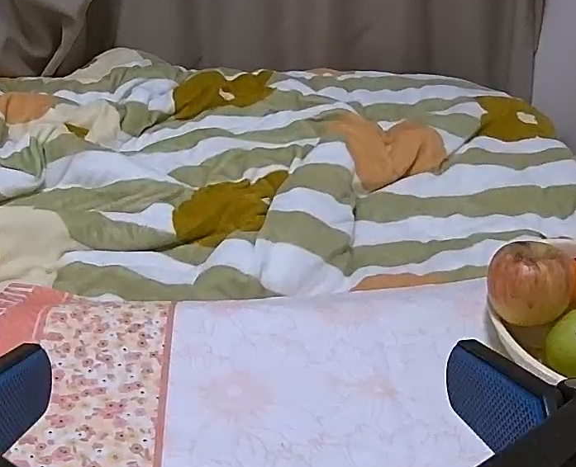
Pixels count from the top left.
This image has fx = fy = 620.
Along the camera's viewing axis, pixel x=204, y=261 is 0.830 m out.
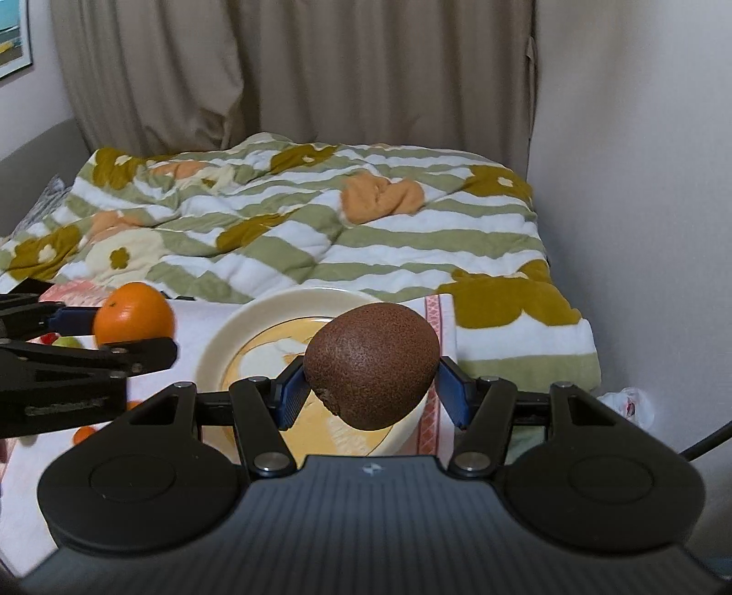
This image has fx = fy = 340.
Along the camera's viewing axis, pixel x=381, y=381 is 0.112 m out.
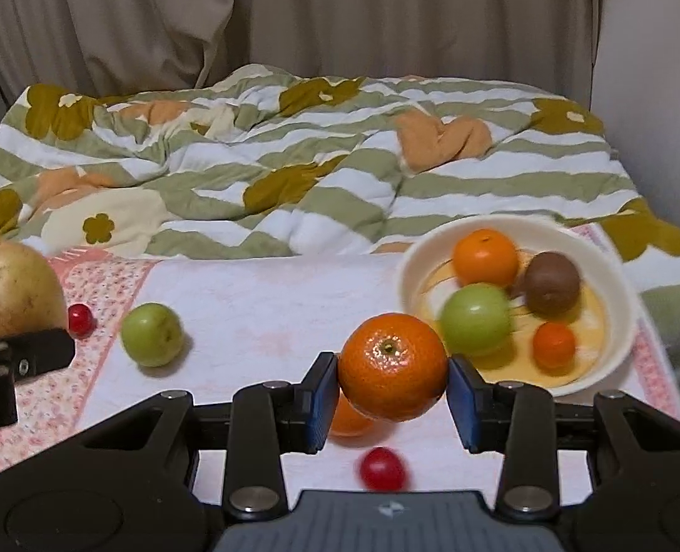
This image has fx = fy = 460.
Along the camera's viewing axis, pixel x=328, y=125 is 1.066 m out.
